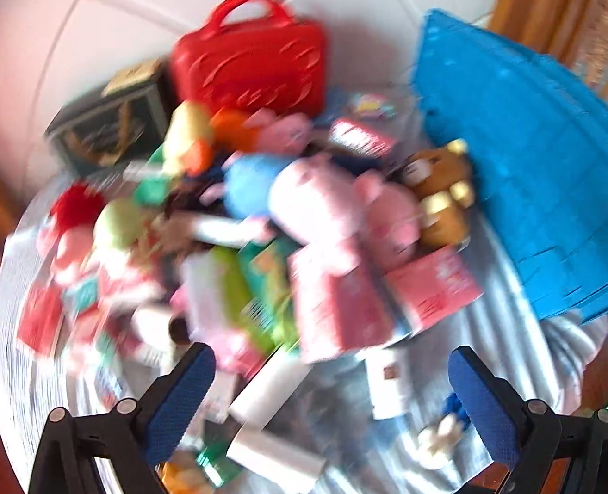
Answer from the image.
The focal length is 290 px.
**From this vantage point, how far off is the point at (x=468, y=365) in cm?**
~8.5 cm.

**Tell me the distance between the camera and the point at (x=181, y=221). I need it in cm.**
~35.6 cm.

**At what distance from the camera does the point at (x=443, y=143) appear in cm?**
~47.4 cm.

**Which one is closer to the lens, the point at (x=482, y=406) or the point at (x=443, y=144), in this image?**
The point at (x=482, y=406).

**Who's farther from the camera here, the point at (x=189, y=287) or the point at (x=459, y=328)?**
The point at (x=459, y=328).

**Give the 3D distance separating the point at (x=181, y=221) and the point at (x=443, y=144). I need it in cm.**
~48.2 cm.

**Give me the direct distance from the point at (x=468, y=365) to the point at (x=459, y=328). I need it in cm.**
~32.0 cm.

